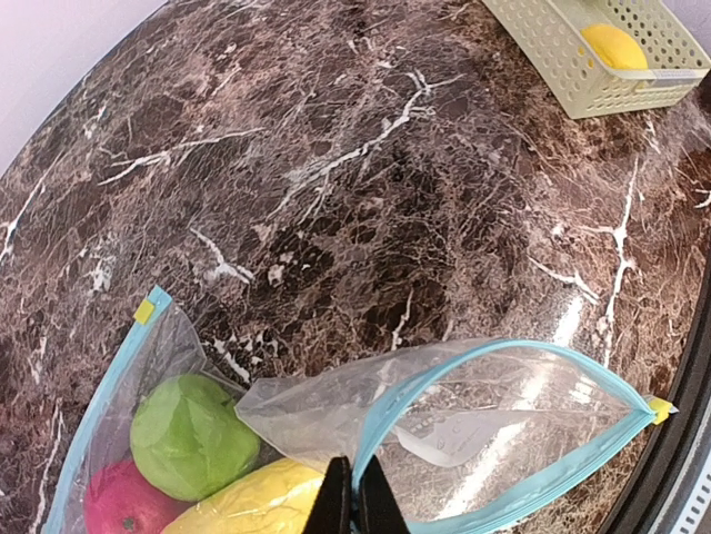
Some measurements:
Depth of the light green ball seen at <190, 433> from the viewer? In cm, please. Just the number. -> 18.1
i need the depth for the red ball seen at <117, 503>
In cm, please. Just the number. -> 16.7
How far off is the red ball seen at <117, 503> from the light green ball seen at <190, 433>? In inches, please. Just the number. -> 2.9
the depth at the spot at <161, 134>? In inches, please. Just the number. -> 12.5
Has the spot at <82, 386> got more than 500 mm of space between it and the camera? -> Nope.
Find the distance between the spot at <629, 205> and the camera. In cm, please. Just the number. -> 27.9
